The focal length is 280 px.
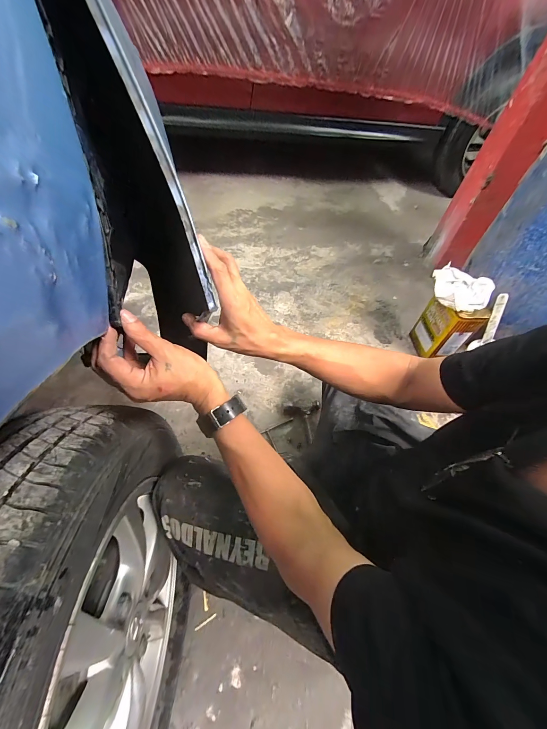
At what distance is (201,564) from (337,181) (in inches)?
101.06

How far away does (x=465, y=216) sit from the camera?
3.653 ft

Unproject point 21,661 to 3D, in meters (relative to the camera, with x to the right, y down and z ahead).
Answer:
(-0.164, 0.194, 0.181)

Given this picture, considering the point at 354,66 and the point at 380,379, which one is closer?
the point at 380,379

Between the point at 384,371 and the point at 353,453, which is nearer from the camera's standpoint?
the point at 384,371

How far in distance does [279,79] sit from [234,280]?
1.72m

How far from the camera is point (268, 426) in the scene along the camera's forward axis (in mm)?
890

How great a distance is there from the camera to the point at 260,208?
5.996 feet

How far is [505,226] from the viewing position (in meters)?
0.84

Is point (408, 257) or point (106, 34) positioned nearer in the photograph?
point (106, 34)

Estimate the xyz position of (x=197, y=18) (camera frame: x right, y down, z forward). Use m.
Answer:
(-0.320, -1.463, 1.168)

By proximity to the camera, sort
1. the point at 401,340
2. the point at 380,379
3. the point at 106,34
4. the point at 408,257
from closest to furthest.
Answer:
the point at 106,34
the point at 380,379
the point at 401,340
the point at 408,257

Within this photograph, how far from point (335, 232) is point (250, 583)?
178.1 centimetres

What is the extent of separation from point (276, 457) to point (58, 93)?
0.40 meters

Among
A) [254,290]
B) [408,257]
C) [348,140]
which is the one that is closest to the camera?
[254,290]

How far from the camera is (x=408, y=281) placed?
53.39 inches

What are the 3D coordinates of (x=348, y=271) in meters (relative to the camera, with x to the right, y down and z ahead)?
(0.385, -0.475, 1.415)

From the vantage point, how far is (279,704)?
561 mm

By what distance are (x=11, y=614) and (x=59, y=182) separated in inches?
11.80

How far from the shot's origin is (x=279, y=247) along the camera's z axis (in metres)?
1.57

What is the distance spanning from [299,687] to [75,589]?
0.65 m

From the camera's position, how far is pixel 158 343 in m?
0.30

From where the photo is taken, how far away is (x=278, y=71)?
1.38m
